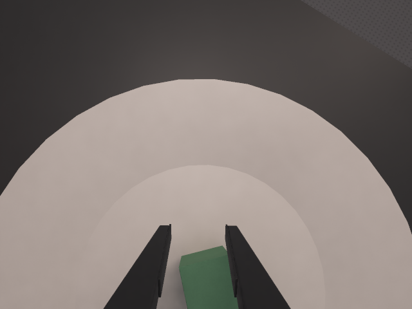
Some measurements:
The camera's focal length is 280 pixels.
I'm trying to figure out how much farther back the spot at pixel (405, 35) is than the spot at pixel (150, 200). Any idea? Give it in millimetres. Approximately 924 millimetres.
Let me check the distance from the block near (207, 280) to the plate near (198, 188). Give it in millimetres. About 61 millimetres.
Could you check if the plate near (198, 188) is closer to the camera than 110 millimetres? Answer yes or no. no
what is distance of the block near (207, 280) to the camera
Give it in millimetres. Depth: 140 millimetres.
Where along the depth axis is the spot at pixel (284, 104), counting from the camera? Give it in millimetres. Approximately 186 millimetres.
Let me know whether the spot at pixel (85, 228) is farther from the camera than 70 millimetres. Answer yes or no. yes
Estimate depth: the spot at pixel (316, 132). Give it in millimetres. 184 millimetres or so.
